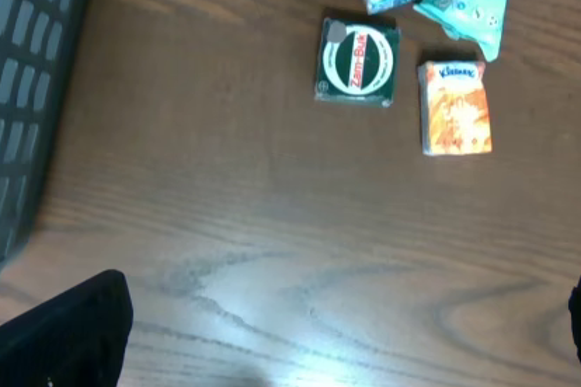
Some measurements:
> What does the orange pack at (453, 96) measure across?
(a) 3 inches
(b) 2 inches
b
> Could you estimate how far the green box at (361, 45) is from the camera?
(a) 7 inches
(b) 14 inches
b
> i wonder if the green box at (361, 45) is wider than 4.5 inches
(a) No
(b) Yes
a
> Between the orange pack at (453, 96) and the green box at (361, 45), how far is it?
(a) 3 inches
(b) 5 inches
a
